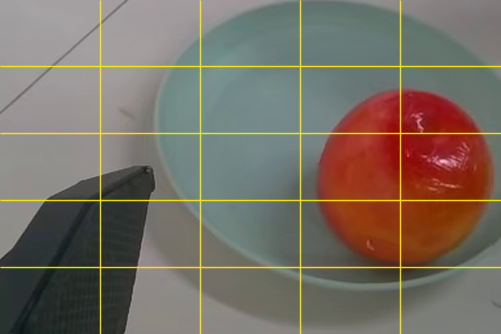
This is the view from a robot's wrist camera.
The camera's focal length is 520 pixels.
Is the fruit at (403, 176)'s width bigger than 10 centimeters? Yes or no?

No.

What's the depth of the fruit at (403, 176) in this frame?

Roughly 20 centimeters.

